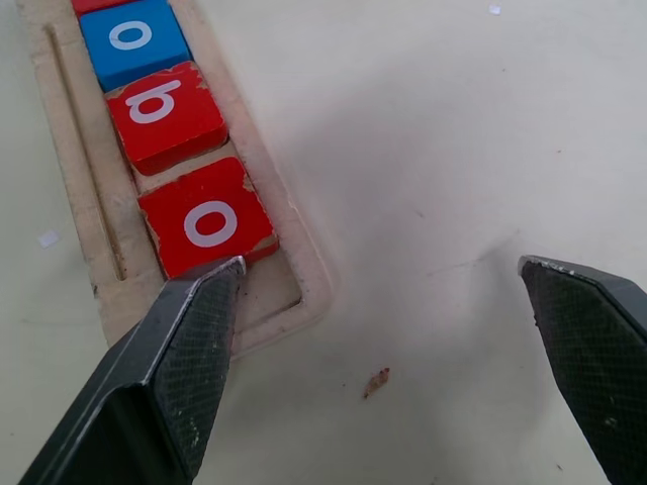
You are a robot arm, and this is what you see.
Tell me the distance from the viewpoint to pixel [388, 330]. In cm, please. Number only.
11.0
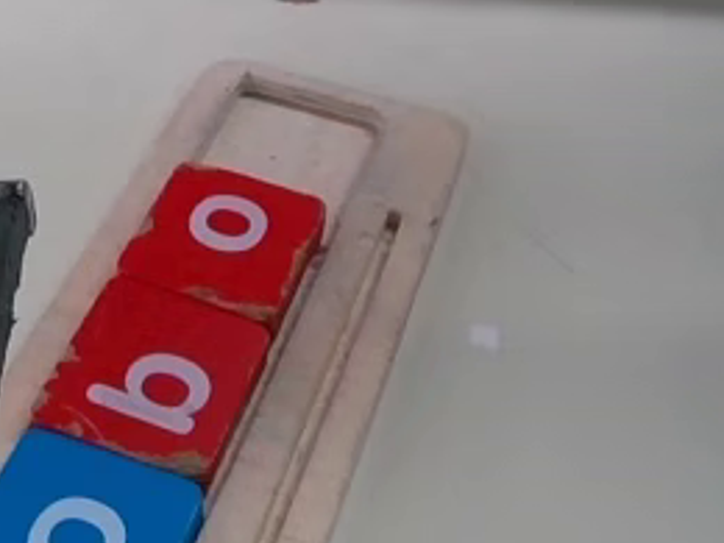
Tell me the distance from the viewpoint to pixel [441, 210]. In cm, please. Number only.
21.5
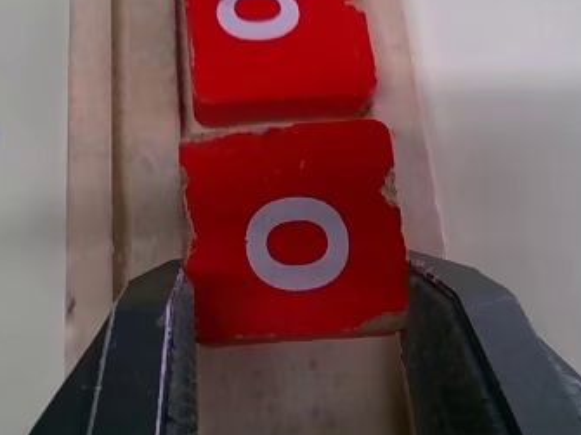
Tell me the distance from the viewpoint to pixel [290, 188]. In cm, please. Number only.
9.8
